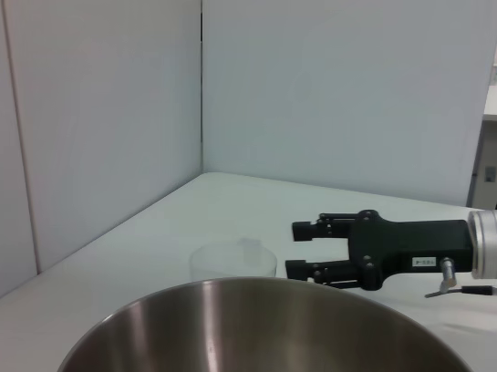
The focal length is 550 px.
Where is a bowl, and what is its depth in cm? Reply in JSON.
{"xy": [272, 366], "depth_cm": 38.6}
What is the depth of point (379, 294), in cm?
53.6
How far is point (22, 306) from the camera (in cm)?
52.0
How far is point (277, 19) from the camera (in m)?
0.763
